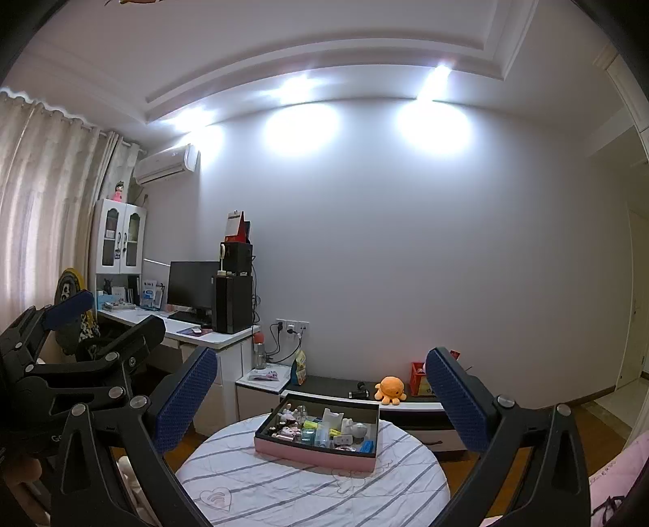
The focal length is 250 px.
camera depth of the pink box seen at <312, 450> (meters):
0.4
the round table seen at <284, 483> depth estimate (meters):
0.4
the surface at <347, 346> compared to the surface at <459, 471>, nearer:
surface at <459, 471>
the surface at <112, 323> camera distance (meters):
1.6
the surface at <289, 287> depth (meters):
1.7
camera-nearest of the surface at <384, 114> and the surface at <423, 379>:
surface at <423, 379>
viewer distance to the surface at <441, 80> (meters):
1.2
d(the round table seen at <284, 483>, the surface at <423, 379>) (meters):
1.2
